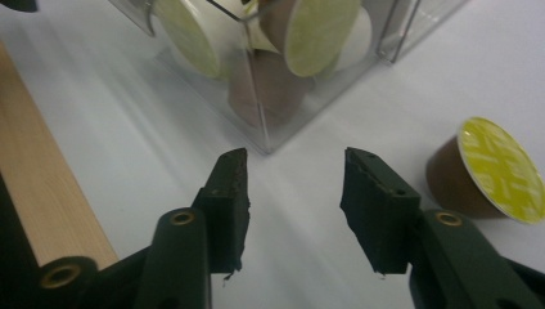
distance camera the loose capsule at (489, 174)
roughly 12.2cm

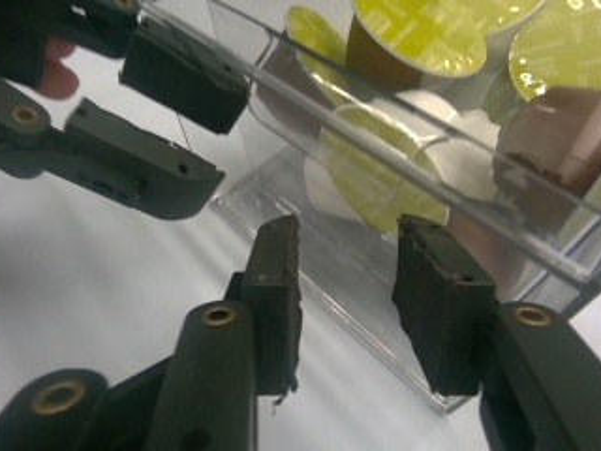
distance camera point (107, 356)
roughly 18.0cm

